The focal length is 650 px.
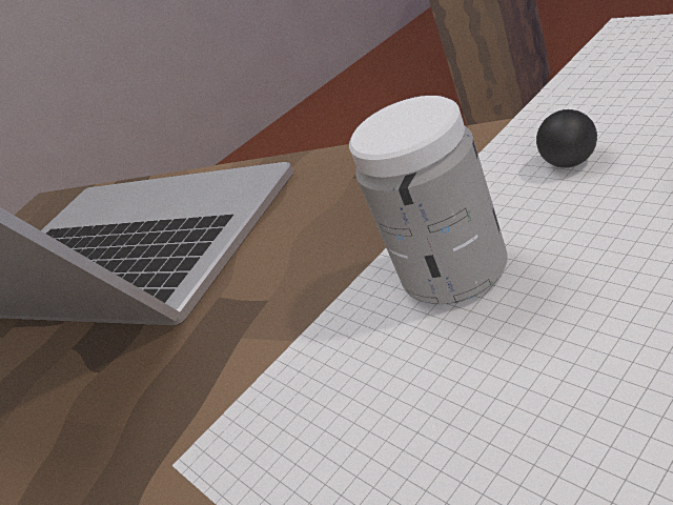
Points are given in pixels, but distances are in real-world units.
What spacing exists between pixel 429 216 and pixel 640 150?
0.187 meters

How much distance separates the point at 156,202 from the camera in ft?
2.163

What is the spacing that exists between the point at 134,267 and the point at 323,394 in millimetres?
259

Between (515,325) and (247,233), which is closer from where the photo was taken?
(515,325)

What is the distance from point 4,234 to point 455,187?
0.870ft

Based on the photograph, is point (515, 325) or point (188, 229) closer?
point (515, 325)

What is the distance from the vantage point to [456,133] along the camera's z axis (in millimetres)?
343

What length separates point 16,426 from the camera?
0.469m

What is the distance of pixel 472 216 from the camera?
362mm

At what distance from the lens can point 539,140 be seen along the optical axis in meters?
0.449

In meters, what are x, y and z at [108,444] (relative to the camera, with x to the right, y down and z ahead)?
(-0.146, 0.123, 0.415)

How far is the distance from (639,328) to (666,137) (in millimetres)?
178

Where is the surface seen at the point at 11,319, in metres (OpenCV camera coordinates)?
(-0.305, 0.063, 0.606)

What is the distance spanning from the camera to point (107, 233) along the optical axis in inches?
25.32

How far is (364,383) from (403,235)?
87 mm

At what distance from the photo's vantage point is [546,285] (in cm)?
38.0

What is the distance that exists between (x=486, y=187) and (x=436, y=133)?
0.056 meters

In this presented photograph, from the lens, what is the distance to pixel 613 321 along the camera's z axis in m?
0.341

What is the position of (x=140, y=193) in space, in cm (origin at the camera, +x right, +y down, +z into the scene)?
(-21.0, -6.4, 69.5)

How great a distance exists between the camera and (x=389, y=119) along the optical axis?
369 mm
